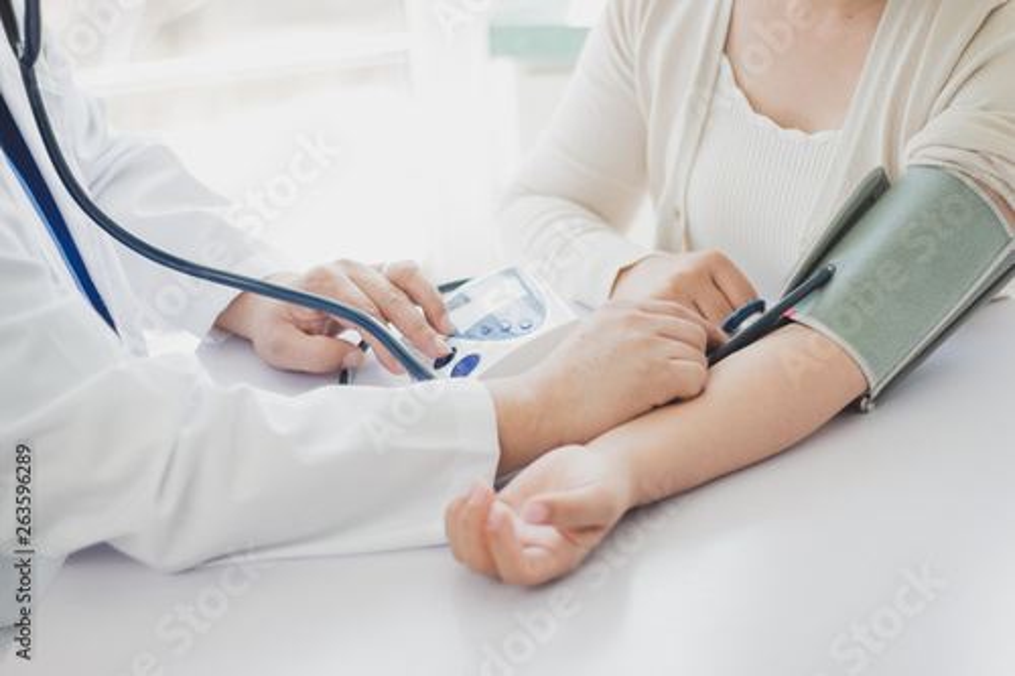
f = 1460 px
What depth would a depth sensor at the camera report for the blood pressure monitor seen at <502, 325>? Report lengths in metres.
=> The distance between the lens and the blood pressure monitor seen at <502, 325> is 1.27 m.
